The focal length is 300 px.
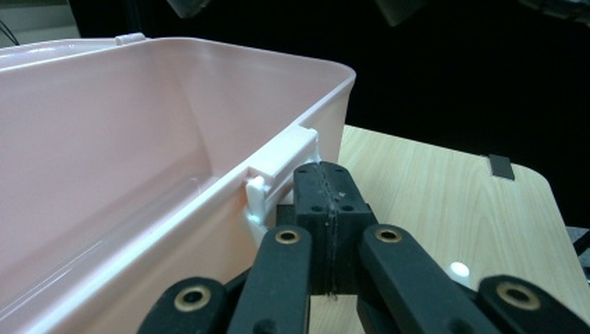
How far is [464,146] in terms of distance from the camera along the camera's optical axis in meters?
0.845

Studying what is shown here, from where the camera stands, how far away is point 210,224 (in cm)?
7.3

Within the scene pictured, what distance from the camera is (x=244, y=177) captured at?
0.261 feet

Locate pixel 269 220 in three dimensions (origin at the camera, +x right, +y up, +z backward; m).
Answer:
(-0.007, -0.015, -0.084)

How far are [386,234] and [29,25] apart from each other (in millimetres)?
1706

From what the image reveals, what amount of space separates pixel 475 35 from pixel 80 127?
815 mm

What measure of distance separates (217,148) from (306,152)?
0.201 m

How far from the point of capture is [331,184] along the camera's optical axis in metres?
0.088

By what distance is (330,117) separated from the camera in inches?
5.83

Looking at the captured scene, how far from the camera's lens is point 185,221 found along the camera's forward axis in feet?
0.214

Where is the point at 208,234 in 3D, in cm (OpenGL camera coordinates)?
(-2.1, -1.6, -7.3)

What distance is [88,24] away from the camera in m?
1.137

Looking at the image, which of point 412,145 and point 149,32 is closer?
point 412,145

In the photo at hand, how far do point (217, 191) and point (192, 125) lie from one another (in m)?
0.218

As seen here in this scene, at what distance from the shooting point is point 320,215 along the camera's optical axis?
0.241 ft

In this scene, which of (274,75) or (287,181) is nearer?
(287,181)

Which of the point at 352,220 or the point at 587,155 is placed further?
the point at 587,155

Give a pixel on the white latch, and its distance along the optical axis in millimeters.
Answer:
[281,167], 82 millimeters
